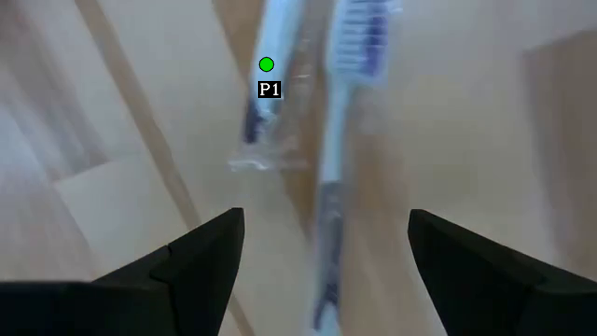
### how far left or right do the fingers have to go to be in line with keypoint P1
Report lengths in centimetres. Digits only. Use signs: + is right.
-2.1

